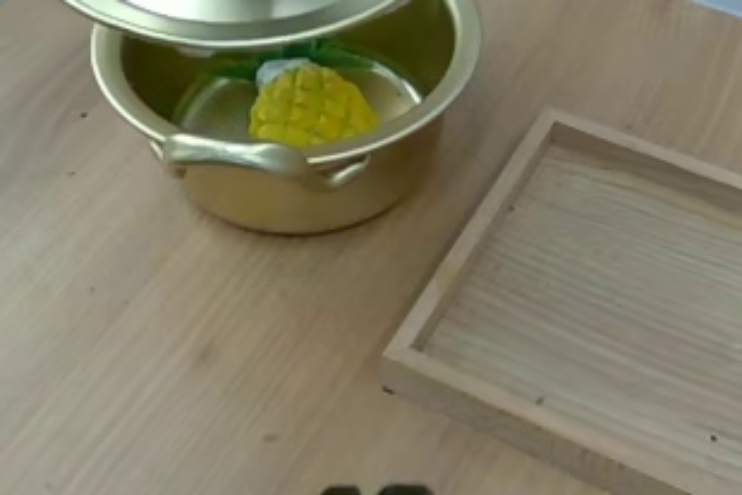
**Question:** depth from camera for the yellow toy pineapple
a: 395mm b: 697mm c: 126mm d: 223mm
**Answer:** a

